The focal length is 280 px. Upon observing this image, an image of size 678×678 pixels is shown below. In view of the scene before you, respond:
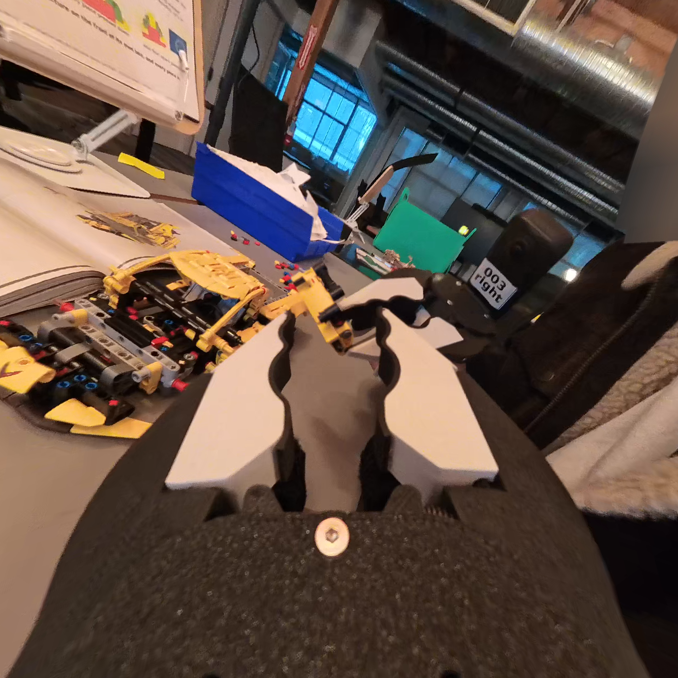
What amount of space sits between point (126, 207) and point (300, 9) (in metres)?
6.600

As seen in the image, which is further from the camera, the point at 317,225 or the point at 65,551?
the point at 317,225

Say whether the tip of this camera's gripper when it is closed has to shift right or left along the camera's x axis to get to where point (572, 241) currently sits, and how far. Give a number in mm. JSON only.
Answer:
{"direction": "right", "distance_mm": 161}

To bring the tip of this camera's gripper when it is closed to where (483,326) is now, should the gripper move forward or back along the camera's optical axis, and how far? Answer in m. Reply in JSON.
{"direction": "forward", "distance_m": 0.088}

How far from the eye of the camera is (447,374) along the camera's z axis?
0.302 feet

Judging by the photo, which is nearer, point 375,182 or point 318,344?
point 318,344

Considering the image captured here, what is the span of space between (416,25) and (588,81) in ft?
9.312

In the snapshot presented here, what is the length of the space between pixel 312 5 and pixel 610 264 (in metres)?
6.510

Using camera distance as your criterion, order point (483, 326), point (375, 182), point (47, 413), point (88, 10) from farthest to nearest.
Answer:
point (375, 182) > point (88, 10) > point (483, 326) > point (47, 413)

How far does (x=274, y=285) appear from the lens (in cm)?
34.3

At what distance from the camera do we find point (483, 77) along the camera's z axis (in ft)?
13.468

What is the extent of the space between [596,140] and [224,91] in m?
5.302

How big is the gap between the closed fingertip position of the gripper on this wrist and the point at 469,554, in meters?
0.119

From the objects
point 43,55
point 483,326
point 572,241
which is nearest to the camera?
point 572,241

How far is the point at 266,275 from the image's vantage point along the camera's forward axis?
46.8 centimetres

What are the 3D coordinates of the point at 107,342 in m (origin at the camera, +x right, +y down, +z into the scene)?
(-0.157, 0.002, 0.193)

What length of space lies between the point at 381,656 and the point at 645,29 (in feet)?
15.860

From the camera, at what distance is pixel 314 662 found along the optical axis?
0.038 meters

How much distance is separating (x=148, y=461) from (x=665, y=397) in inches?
11.41

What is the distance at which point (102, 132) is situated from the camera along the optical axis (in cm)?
42.9

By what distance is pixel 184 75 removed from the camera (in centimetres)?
42.3

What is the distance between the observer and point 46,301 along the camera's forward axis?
206mm

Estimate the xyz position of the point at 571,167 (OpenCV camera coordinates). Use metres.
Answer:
(3.471, -2.555, 4.240)

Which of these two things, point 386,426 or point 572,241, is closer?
point 386,426

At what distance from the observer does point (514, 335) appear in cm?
35.7

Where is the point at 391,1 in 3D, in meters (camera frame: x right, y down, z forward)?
(0.714, -4.626, 3.900)

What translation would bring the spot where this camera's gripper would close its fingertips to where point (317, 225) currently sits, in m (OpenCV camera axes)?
(-0.050, -0.252, 0.512)
